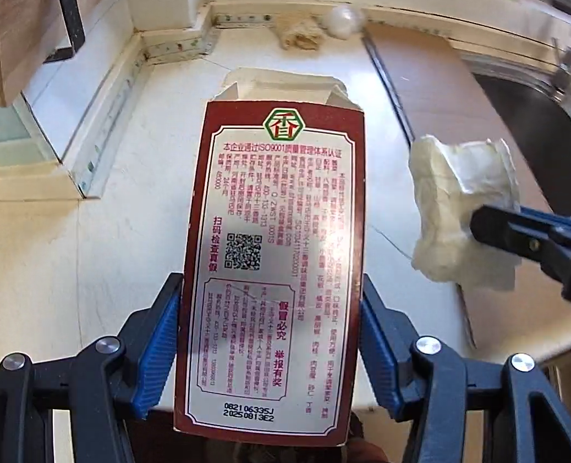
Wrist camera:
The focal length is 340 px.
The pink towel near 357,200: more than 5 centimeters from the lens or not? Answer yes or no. I can't find the pink towel in this picture.
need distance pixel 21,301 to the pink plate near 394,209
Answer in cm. I'd need a view that shows the pink plate, and this one doesn't.
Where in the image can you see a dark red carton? 273,261
